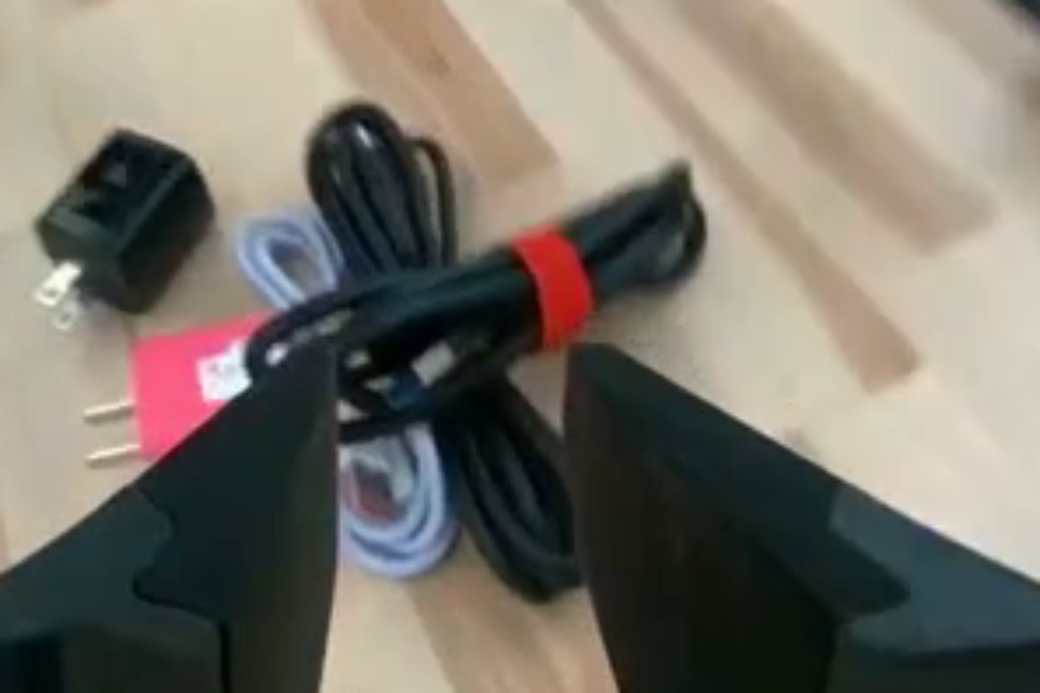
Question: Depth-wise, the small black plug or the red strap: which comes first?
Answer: The red strap.

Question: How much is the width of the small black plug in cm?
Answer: 3.7 cm.

